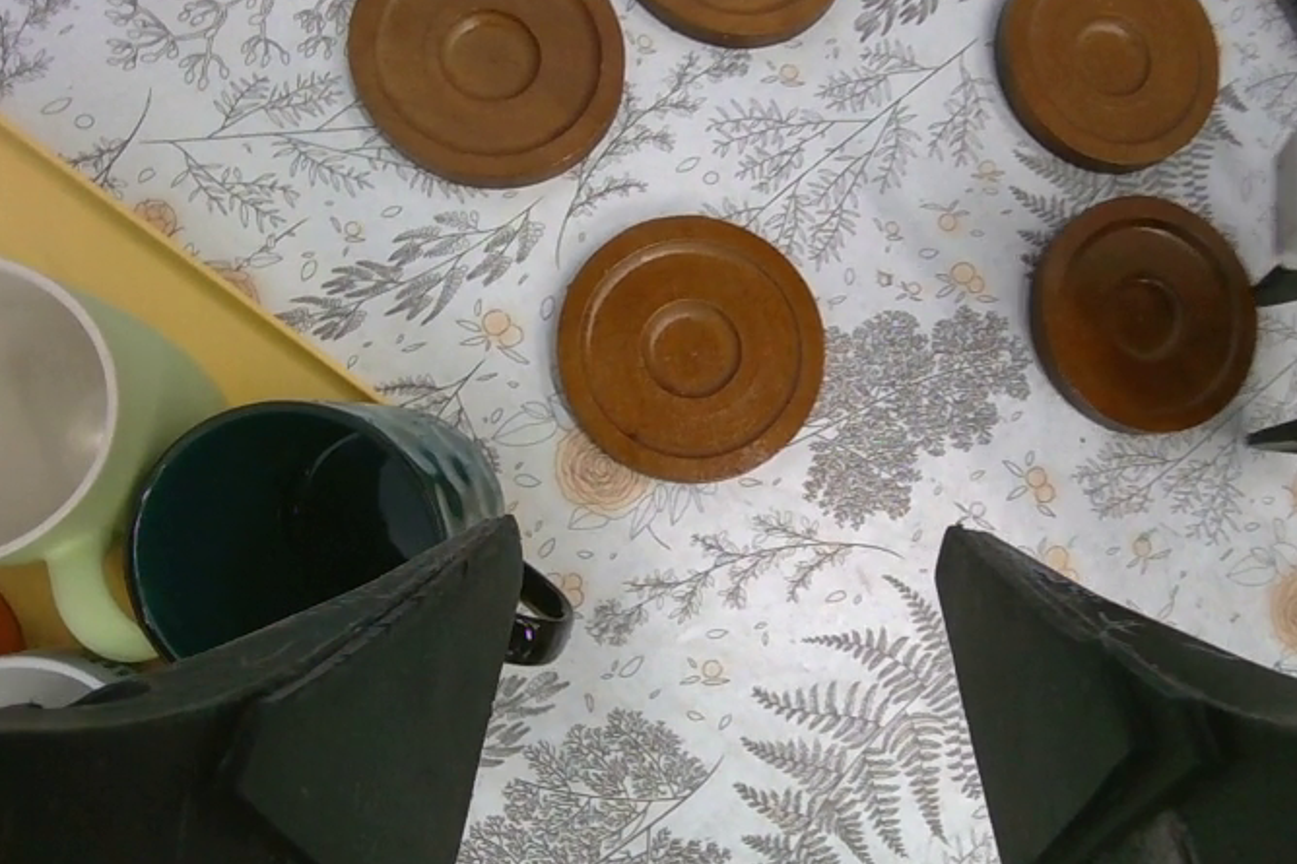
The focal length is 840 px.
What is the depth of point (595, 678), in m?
0.327
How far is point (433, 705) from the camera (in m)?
0.109
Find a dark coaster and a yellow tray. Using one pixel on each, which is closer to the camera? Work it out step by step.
Dark coaster: pixel (1140, 292), depth ~ 38.0 cm
Yellow tray: pixel (8, 204), depth ~ 31.0 cm
Compare the depths: 31.0 < 38.0
Answer: yellow tray
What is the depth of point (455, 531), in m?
0.236
